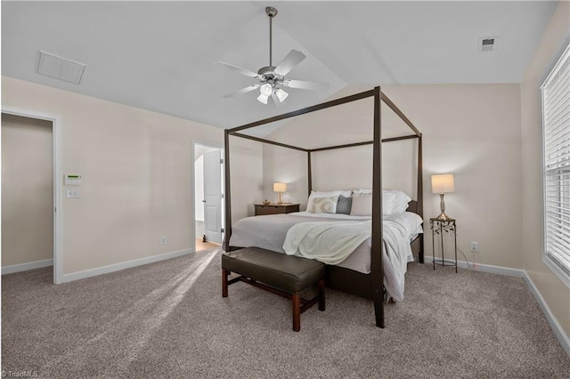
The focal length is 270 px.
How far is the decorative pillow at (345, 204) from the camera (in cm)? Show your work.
Edges: (343, 195), (340, 214)
Actual span ≈ 28.8 cm
Span in the image = √((343 − 340)² + (214 − 195)²) = 19 px
Distance = focal length × actual span ÷ span in the image = 270 × 28.8 ÷ 19 = 409.3 cm
